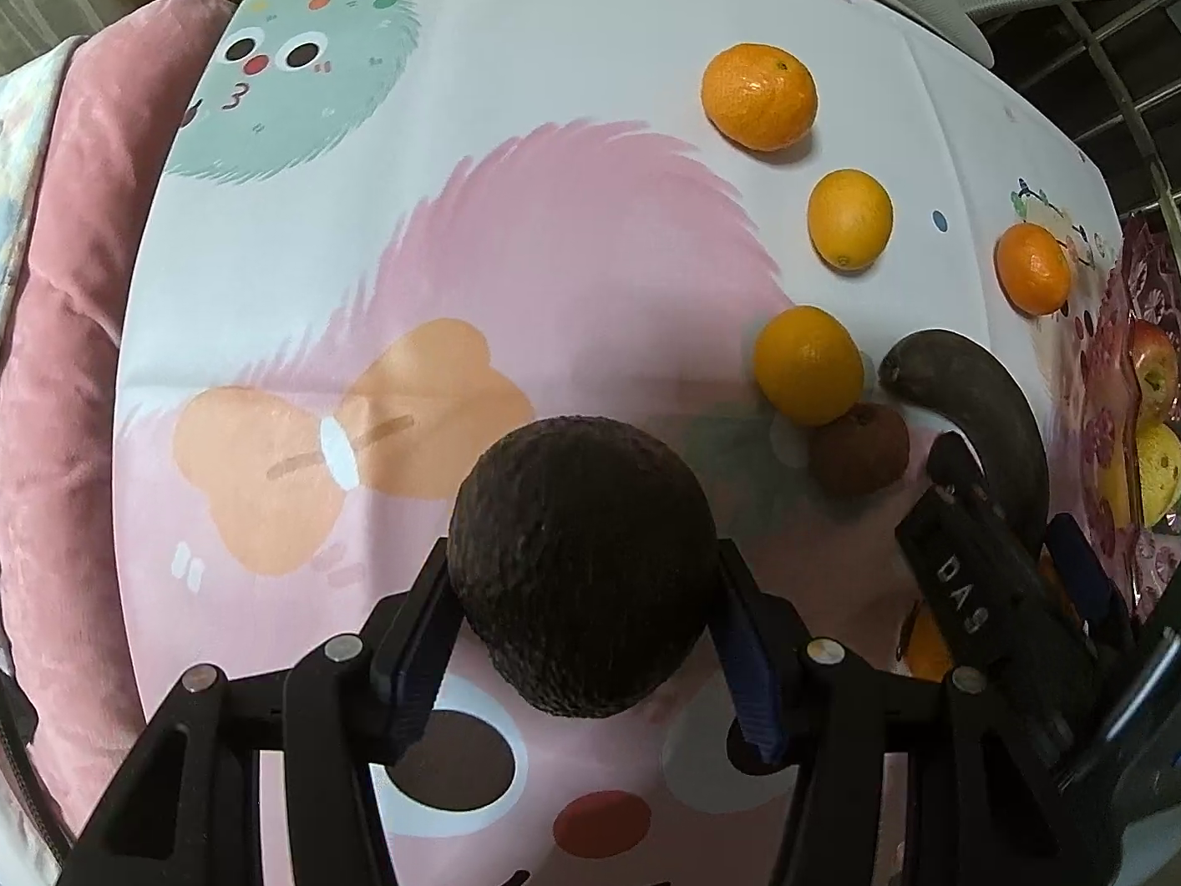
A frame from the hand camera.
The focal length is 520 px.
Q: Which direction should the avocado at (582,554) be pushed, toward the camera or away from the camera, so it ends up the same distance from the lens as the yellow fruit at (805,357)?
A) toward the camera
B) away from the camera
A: B
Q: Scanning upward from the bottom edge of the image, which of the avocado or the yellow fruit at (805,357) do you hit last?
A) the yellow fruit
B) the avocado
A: A
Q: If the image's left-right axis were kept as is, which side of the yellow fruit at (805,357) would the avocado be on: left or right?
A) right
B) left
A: B
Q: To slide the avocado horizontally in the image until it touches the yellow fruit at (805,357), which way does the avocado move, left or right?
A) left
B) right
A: B
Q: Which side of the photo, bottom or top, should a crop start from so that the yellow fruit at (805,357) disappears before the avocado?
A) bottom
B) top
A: B
